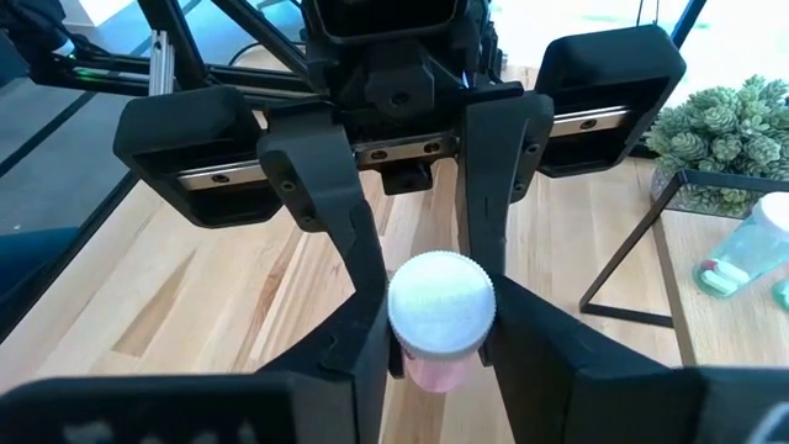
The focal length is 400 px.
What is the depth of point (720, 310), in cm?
21.5
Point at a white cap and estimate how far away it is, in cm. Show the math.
Position in the image: (441, 296)
Opposite edges: (441, 252), (441, 358)
Size in pixels = 358 - 252 = 106 px
Actual size ~ 2.5 cm
Depth = focal length * actual size / size in pixels = 400 * 2.5 / 106 = 9.4 cm
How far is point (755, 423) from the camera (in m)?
0.037
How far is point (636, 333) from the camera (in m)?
0.359
